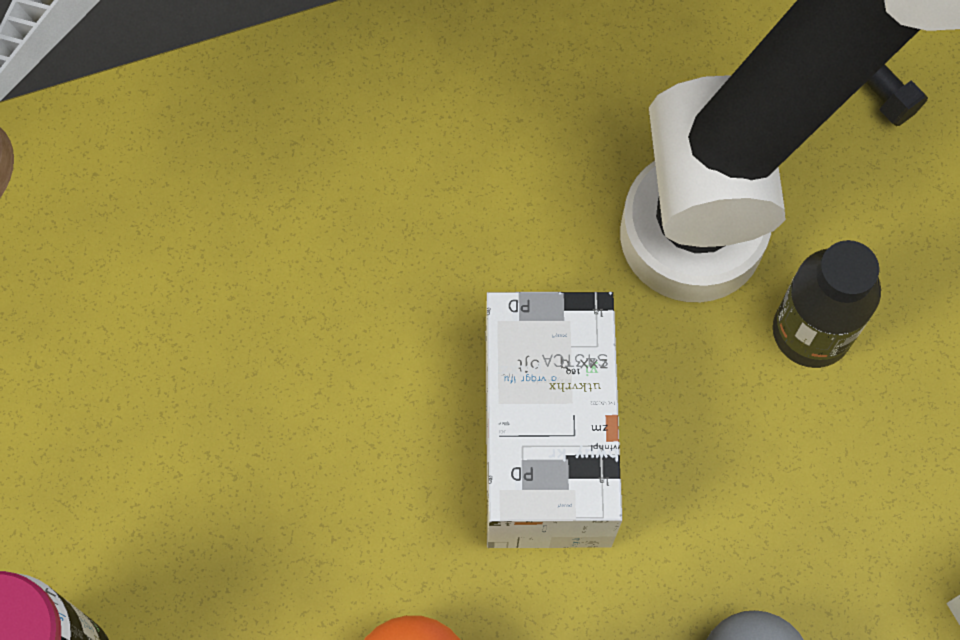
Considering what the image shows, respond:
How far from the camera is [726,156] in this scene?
810 millimetres

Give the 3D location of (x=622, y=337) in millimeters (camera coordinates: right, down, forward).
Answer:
(81, 10, 934)

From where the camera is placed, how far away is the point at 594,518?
82.9 centimetres

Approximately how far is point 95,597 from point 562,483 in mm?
262

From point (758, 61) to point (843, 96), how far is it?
4.3cm

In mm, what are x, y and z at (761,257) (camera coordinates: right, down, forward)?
(160, -36, 931)

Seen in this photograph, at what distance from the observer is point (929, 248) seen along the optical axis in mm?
954

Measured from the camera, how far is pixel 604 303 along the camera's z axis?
0.869m

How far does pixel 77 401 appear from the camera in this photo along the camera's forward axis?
91.9 cm

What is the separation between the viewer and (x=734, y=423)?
91.7 cm

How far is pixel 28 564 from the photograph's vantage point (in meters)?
0.887

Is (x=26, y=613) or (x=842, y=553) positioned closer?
(x=26, y=613)

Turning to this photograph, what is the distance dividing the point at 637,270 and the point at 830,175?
0.135 meters

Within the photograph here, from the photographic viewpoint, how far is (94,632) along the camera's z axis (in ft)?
2.713

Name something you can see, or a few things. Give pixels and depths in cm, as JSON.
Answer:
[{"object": "box", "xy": [552, 420], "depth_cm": 84.7}]

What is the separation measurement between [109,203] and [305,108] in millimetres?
129

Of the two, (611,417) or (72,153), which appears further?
(72,153)

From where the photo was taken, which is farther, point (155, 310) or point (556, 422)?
point (155, 310)
